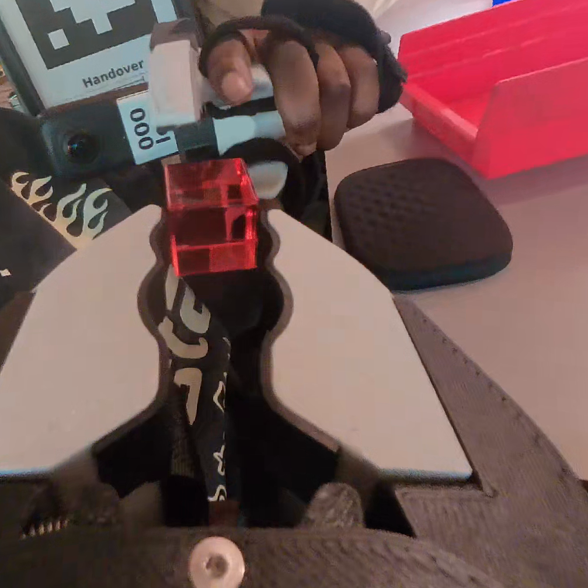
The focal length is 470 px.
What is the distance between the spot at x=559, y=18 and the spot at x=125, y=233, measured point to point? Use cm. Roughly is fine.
68 cm.
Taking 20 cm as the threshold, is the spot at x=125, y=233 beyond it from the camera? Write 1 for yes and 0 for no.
0
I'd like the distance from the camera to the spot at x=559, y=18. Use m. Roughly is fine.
0.59 m.
